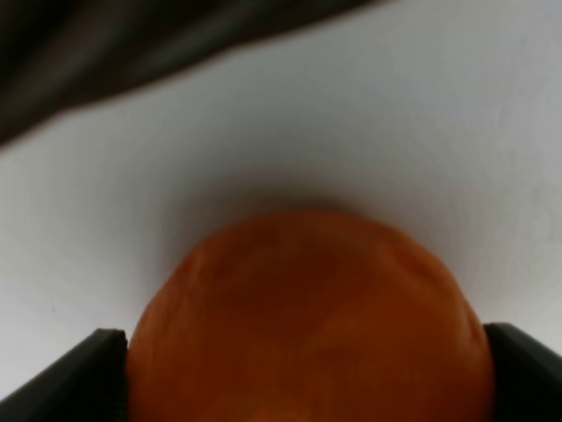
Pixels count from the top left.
**Which is at a greater distance from the camera, the fruit at pixel 307,326 or point 174,60? Reply in plain English.**
Point 174,60.

**the camera and point 119,157 less than 5.2 cm apart?**
no

**is the camera less than 22 cm away from point 416,287**
yes

